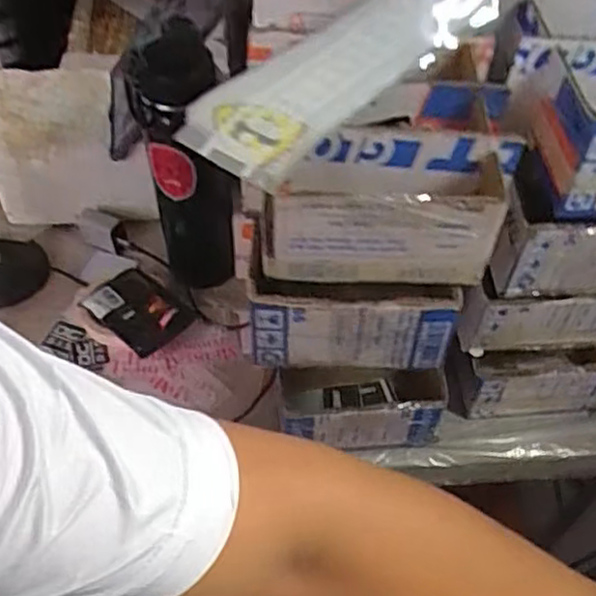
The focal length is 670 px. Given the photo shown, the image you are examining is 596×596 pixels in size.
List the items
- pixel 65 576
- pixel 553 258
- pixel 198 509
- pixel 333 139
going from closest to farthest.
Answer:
pixel 65 576
pixel 198 509
pixel 333 139
pixel 553 258

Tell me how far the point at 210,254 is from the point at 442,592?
0.661 m

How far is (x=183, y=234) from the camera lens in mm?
879

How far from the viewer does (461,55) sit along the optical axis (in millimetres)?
549

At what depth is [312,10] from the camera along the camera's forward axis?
609 millimetres

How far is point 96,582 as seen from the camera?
22.0 centimetres

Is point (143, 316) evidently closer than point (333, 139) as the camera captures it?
No

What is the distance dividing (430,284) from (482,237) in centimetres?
5.2

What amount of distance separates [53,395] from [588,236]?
1.510ft

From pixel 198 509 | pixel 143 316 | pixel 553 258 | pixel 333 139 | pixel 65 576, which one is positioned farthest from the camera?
pixel 143 316

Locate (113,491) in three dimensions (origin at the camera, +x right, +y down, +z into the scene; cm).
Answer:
(-6.1, 6.5, 21.7)

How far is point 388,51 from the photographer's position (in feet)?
1.745

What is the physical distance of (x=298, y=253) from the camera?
462 mm

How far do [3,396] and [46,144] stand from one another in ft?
2.212

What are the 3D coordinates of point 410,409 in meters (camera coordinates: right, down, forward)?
(0.105, 0.106, 0.618)

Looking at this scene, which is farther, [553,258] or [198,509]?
[553,258]

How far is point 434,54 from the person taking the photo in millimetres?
544

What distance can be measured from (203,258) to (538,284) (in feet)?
1.521

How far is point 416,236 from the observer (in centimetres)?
45.2

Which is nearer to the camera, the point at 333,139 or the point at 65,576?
the point at 65,576

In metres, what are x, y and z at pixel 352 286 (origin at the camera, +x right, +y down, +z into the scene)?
(0.038, -0.004, 0.482)

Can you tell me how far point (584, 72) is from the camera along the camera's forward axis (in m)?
0.557

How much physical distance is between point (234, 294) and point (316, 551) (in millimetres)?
544
